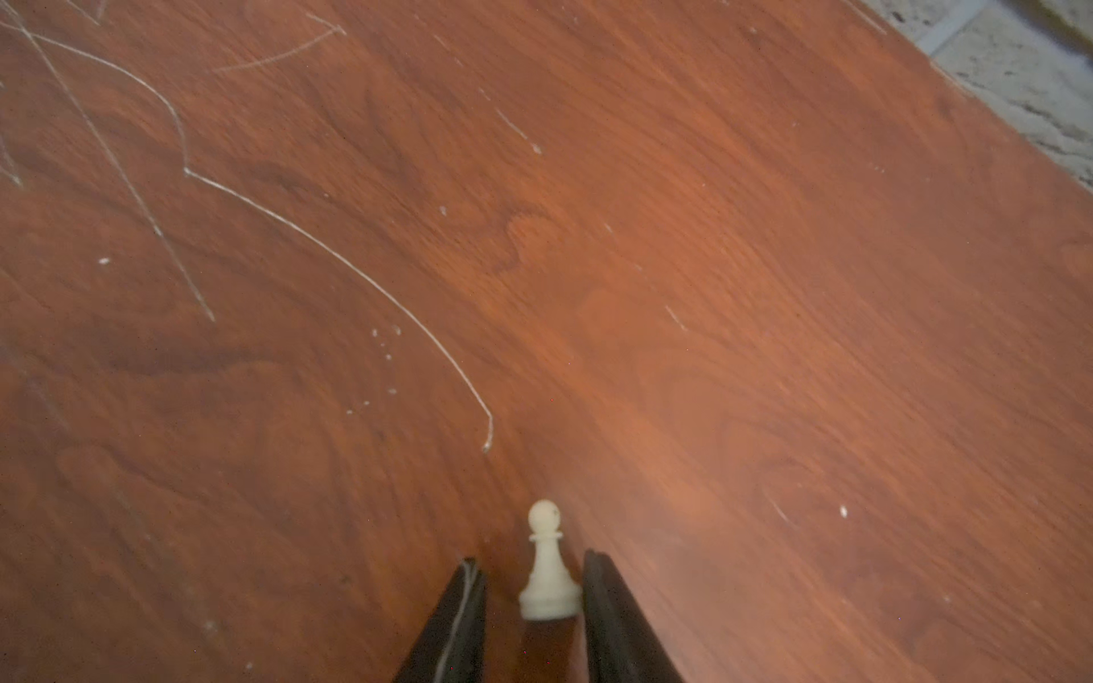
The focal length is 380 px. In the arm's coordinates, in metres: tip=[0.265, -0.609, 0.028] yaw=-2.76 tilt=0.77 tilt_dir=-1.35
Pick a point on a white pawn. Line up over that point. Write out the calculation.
White pawn: pixel (555, 603)
Where the gripper would land: (540, 564)
Error right in the image ~ 0.004 m
Error up in the image ~ -0.007 m
Image right, in the arm's axes = (cos(yaw), sin(yaw)) = (cos(-2.76), sin(-2.76)) = (-0.928, -0.372)
Image up, in the arm's axes = (-sin(yaw), cos(yaw)) = (0.372, -0.928)
Move = error right * image right + error up * image up = 0.004 * (-0.928, -0.372) + (-0.007) * (0.372, -0.928) = (-0.006, 0.005) m
Goal = tip + move = (0.265, -0.609) + (-0.006, 0.005) = (0.259, -0.604) m
Length of the move = sqrt((-0.006)**2 + 0.005**2) = 0.008 m
Lined up to begin with (within 0.02 m)? 0.008 < 0.02, so yes
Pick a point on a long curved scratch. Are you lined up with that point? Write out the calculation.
Long curved scratch: pixel (184, 150)
Where the gripper would land: (540, 564)
Error right in the image ~ -0.104 m
Error up in the image ~ 0.106 m
Image right, in the arm's axes = (cos(yaw), sin(yaw)) = (cos(-2.76), sin(-2.76)) = (-0.928, -0.372)
Image up, in the arm's axes = (-sin(yaw), cos(yaw)) = (0.372, -0.928)
Move = error right * image right + error up * image up = -0.104 * (-0.928, -0.372) + 0.106 * (0.372, -0.928) = (0.136, -0.060) m
Goal = tip + move = (0.265, -0.609) + (0.136, -0.060) = (0.401, -0.669) m
Length of the move = sqrt(0.136**2 + (-0.060)**2) = 0.149 m
Lined up (within 0.02 m)? 0.149 >= 0.02, so no
